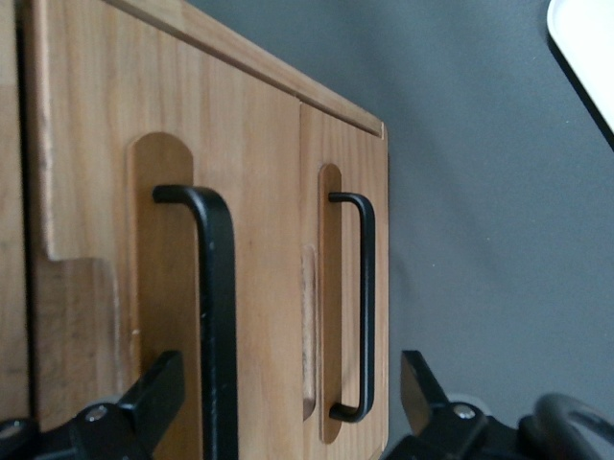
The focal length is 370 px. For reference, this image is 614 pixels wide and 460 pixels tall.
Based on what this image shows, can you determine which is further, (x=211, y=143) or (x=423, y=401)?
(x=211, y=143)

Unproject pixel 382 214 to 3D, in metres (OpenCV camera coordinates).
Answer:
(0.069, -0.016, 0.363)

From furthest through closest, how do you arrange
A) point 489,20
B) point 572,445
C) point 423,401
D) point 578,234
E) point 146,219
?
point 489,20 > point 578,234 > point 146,219 > point 423,401 > point 572,445

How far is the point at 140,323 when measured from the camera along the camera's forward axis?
5.38 inches

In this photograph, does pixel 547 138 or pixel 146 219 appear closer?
pixel 146 219

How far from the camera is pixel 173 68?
0.149 metres

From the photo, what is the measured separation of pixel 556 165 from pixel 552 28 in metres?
0.112

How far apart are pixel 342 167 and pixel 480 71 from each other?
0.167 metres

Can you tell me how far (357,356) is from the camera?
0.303m

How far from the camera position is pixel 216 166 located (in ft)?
0.560

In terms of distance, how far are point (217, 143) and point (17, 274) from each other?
0.094 m

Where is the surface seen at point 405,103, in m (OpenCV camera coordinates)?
(0.094, -0.127, 0.368)

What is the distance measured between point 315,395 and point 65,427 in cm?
17.9

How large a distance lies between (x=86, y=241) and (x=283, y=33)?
0.402 m

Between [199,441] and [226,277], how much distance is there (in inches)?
3.02

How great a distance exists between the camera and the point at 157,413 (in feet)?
0.386

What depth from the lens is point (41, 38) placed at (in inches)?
4.34

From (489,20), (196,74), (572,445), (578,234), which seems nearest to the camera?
(572,445)

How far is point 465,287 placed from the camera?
34.6 centimetres

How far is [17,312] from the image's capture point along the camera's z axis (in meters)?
0.106

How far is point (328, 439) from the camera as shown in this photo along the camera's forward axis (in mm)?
266

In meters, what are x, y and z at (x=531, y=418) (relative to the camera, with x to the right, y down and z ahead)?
(0.056, 0.048, 0.093)

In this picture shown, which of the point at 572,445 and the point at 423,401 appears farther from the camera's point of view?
the point at 423,401
